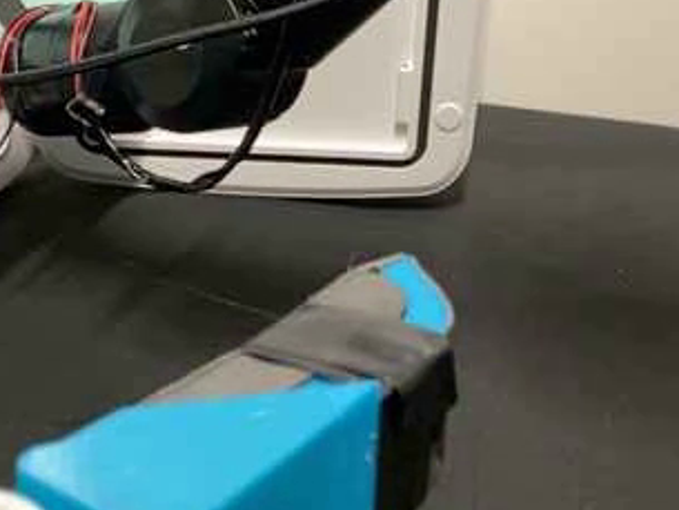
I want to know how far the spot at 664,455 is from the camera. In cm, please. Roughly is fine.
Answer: around 41 cm
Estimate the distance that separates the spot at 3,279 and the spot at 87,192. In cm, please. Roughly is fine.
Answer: around 11 cm
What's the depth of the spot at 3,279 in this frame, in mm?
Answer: around 508 mm
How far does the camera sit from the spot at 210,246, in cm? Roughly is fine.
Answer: around 55 cm
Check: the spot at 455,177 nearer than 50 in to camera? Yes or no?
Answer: yes
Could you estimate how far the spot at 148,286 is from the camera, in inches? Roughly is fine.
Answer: around 20 in
